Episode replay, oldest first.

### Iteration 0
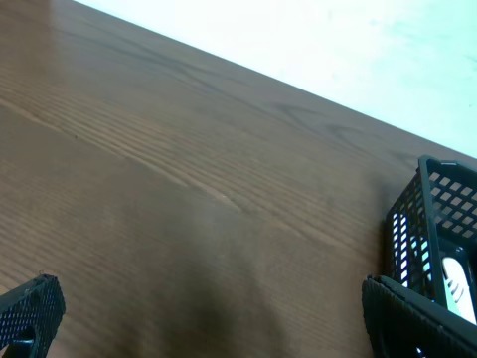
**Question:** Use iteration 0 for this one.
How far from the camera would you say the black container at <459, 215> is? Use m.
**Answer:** 0.367 m


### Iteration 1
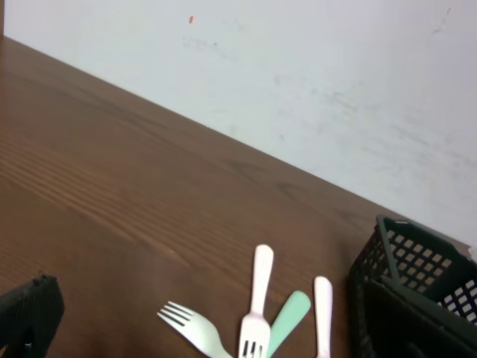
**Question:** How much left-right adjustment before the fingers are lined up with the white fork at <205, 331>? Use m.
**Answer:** 0.003 m to the left

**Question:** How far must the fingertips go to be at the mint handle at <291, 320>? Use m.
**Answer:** 0.266 m

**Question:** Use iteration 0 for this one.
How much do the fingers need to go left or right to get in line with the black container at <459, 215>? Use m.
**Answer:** 0.287 m to the right

